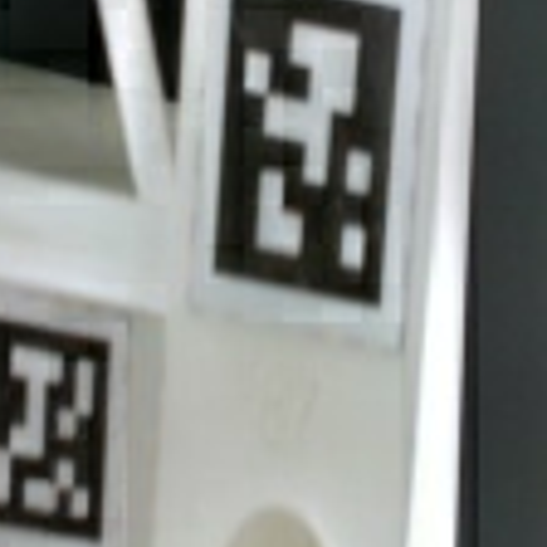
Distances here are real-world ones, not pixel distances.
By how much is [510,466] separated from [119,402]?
0.484 feet

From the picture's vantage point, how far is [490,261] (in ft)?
0.730

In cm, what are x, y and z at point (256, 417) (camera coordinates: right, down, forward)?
(-0.3, 1.2, 11.3)

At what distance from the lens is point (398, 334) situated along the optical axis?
0.112 metres

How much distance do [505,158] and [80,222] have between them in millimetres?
137

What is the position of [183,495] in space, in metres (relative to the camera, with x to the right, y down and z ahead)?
(-0.013, 0.019, 0.114)

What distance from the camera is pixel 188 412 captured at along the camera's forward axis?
0.371 ft

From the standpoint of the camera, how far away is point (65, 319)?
0.122 meters

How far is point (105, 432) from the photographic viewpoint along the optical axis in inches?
4.91

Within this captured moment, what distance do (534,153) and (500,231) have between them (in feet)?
0.050

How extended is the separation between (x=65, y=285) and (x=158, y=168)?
0.059 feet

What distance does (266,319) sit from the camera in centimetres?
11.2

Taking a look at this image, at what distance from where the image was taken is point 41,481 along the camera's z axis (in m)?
0.126

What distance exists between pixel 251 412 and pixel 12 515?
44mm

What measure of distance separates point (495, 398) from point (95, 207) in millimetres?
147

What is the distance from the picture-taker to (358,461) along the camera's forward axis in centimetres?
11.3

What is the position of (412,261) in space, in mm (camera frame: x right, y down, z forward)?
(20, -1, 112)

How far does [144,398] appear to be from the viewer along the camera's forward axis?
0.406 feet
